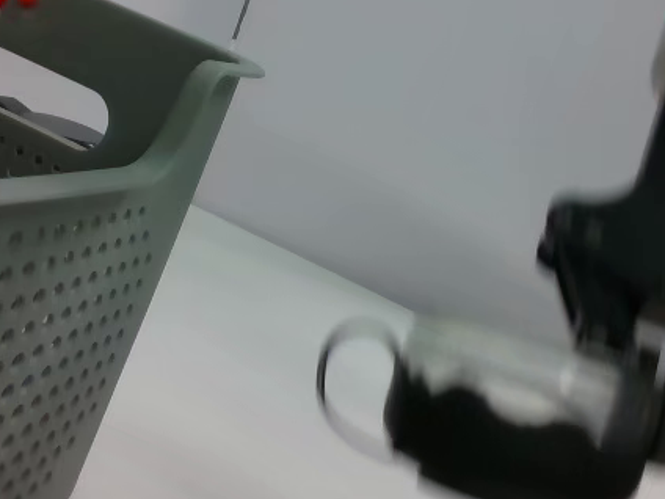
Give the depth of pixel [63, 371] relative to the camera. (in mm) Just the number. 301
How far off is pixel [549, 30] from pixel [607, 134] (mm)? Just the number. 102
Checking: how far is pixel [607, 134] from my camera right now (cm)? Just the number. 83
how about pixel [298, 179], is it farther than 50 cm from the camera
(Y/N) Y.
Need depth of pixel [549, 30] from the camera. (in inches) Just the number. 32
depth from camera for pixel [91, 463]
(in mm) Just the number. 427
